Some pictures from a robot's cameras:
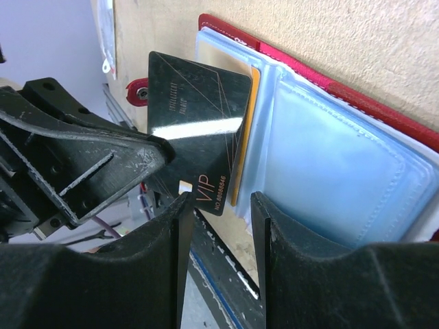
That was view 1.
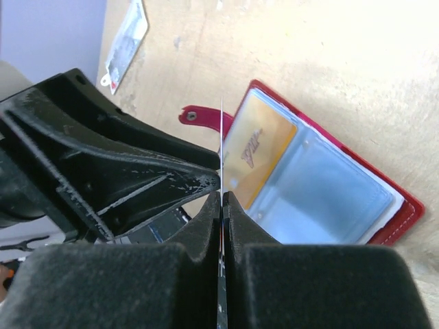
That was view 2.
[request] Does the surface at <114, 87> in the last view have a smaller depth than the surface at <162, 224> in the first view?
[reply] no
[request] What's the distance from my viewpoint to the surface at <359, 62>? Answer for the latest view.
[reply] roughly 167 mm
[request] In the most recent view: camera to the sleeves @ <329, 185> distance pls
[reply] roughly 175 mm
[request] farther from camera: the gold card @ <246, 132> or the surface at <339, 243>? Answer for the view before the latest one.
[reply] the gold card @ <246, 132>
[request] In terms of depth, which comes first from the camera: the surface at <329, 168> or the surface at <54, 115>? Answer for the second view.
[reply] the surface at <54, 115>
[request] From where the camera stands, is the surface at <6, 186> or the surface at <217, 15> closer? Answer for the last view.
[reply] the surface at <6, 186>
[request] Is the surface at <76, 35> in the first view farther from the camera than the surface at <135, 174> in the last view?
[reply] yes
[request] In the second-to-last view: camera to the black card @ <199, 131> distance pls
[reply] roughly 145 mm
